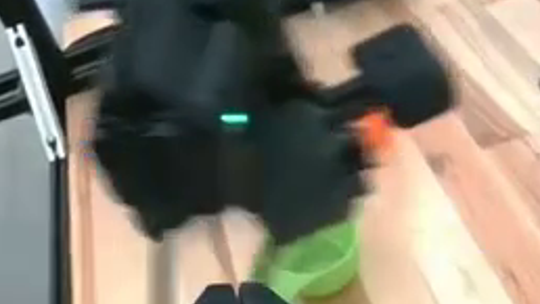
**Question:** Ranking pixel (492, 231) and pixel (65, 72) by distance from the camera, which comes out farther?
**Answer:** pixel (65, 72)

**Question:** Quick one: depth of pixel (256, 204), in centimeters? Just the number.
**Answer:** 32.1

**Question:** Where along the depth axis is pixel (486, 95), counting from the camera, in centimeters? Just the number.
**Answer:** 63.8

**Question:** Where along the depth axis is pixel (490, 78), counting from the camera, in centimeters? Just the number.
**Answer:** 65.4

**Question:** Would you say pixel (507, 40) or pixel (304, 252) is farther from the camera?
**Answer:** pixel (507, 40)

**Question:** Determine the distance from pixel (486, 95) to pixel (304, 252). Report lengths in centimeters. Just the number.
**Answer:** 23.2

